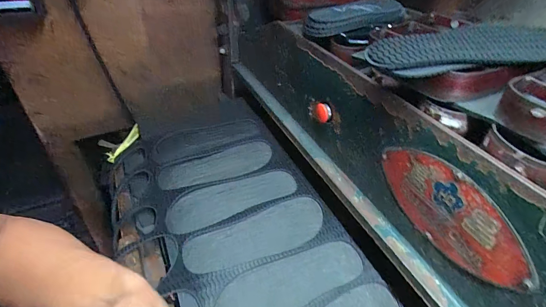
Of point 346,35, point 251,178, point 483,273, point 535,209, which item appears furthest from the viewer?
point 251,178

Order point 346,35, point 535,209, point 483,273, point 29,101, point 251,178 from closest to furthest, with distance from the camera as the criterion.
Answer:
1. point 535,209
2. point 483,273
3. point 346,35
4. point 251,178
5. point 29,101

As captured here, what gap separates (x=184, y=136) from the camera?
0.892 metres

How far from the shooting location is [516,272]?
0.341 metres

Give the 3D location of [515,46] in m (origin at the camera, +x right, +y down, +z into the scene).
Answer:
(0.303, -0.133, 0.374)

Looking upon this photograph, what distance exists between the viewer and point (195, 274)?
0.554m

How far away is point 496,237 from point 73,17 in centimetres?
106.4

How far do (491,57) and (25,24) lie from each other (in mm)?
1031

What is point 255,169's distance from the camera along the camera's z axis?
776 millimetres

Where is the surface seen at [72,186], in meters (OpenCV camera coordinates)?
(-0.753, 0.121, 1.210)

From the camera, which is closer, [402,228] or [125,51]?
[402,228]

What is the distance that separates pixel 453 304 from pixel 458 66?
320mm

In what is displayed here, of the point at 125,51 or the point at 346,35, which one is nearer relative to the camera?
the point at 346,35

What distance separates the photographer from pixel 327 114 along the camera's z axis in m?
0.612

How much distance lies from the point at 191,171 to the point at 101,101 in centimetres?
48.7

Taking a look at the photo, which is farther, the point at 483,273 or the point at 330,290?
the point at 330,290

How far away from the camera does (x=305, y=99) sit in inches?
27.25

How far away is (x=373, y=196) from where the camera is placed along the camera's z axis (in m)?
0.541

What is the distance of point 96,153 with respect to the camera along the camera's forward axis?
1.164 metres

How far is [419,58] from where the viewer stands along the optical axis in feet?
1.170

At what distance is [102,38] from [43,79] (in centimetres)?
21.3

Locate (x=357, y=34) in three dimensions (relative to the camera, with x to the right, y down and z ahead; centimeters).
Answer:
(16.3, -23.1, 59.2)

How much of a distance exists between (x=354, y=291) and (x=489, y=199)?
0.944 feet
